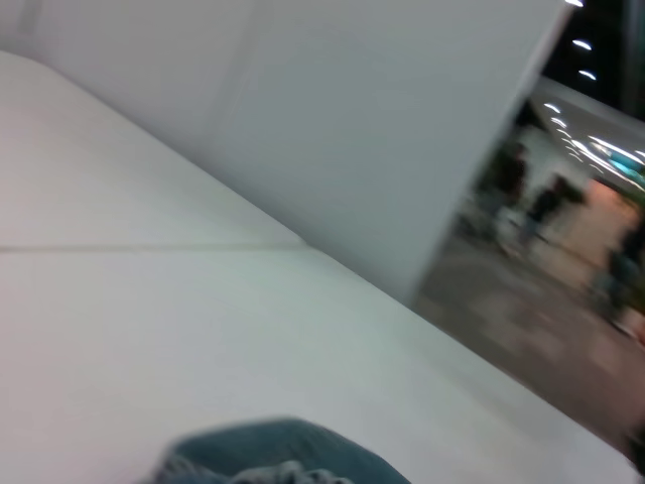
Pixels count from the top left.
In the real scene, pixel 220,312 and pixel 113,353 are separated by 132 mm, point to point.
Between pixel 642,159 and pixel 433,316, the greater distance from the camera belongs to pixel 642,159.
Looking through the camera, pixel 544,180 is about 5115 mm away.
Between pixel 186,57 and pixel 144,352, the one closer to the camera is pixel 144,352.
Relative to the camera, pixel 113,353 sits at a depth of 365 mm.
